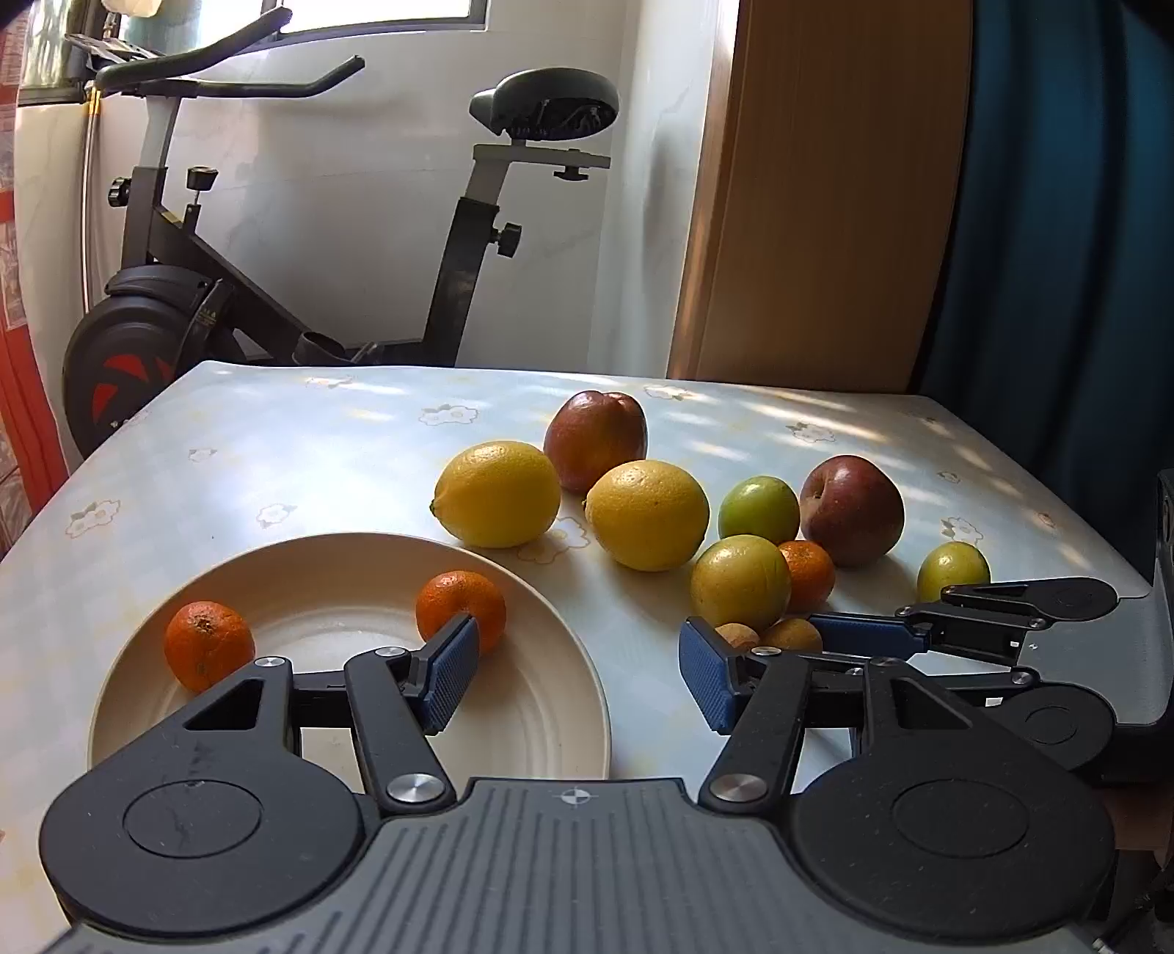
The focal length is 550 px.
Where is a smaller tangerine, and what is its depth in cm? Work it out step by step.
Pixel: (462, 591)
Edges: (417, 597), (505, 621)
Apparent size = √((505 - 417)² + (621 - 597)²) = 91 px
Actual size ≈ 3.6 cm
Depth = focal length × actual size / apparent size = 550 × 3.6 / 91 = 21.8 cm
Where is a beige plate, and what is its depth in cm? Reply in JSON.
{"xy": [320, 601], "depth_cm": 22.9}
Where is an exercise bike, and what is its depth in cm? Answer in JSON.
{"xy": [177, 303], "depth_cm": 68.6}
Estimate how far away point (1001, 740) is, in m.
0.06
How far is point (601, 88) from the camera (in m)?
0.59
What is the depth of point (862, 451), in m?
0.44
